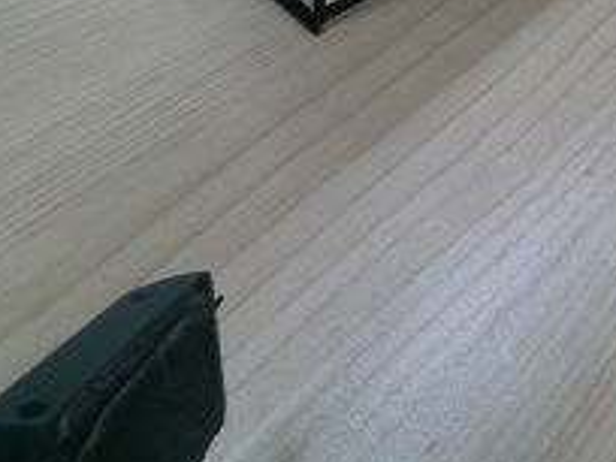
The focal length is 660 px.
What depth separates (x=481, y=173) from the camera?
0.158 meters

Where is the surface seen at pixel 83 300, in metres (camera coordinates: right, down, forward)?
(-0.048, 0.015, 0.152)

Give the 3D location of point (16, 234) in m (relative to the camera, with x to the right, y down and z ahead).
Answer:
(-0.065, 0.001, 0.163)

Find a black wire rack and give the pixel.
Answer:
[318,1]

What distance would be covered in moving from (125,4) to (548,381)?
0.154 metres

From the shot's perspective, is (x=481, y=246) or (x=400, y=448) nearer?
(x=400, y=448)

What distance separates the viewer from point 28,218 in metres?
0.164

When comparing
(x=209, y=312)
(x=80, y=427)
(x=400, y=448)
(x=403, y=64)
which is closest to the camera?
(x=80, y=427)

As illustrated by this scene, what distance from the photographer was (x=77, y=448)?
0.217ft

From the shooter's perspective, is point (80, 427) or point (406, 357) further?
point (406, 357)

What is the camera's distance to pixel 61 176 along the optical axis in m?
0.170

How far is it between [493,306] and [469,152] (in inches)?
1.68

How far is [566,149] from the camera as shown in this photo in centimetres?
16.0

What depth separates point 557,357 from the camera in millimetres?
133

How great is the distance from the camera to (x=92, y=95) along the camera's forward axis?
0.597 feet

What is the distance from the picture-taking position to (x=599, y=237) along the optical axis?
0.480 feet

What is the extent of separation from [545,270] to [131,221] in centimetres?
9.6

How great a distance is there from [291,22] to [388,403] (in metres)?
0.112
